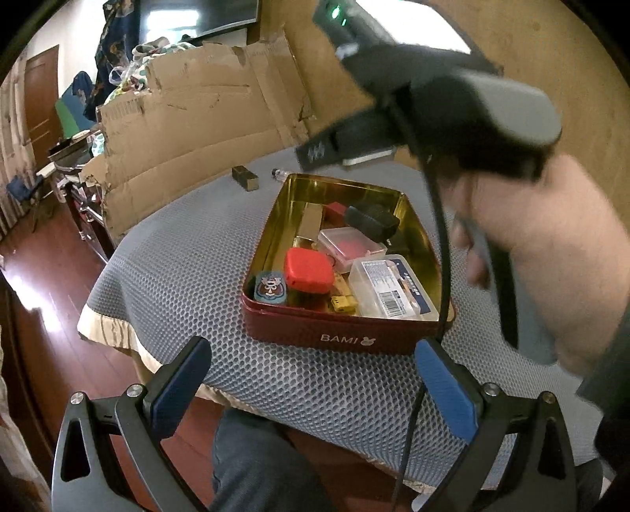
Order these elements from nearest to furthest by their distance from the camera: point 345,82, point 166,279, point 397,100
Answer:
point 397,100 → point 166,279 → point 345,82

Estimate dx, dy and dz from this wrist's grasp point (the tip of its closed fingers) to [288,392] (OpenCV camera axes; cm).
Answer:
(-2.0, 6.4, 4.6)

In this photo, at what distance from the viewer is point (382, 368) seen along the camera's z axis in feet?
0.63

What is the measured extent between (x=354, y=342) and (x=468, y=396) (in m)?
0.13

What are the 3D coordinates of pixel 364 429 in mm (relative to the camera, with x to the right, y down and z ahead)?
(41, 128, 160)

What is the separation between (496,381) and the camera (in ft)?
0.59

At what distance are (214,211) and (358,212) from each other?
0.20 m

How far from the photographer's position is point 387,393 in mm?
176

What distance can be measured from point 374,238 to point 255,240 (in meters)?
0.14

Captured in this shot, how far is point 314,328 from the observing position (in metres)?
0.18

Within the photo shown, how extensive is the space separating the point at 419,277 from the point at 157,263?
29.7cm

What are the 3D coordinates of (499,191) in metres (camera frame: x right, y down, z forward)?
(0.063, -0.026, 0.061)

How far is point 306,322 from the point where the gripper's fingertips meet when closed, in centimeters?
4.0

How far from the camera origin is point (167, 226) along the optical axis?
0.29 metres

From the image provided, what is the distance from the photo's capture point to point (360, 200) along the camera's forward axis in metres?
0.34

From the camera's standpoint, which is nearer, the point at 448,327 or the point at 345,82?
the point at 448,327

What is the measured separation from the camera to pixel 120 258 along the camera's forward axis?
240 millimetres

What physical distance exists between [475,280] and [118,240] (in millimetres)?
467

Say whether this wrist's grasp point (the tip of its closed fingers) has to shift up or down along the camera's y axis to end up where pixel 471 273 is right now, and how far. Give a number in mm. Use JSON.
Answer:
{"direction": "up", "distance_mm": 32}

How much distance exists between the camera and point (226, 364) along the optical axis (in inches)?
7.36

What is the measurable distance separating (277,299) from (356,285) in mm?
73

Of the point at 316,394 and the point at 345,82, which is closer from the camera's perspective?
the point at 316,394

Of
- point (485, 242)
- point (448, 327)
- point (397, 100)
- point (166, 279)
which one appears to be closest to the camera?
point (397, 100)

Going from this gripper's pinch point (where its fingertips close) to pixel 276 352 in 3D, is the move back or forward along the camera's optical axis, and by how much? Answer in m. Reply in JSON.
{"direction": "forward", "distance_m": 0.064}

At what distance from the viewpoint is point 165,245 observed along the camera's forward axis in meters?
0.26

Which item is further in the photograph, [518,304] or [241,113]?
[241,113]

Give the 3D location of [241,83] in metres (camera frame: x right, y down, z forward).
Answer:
(-0.189, -0.493, 0.489)
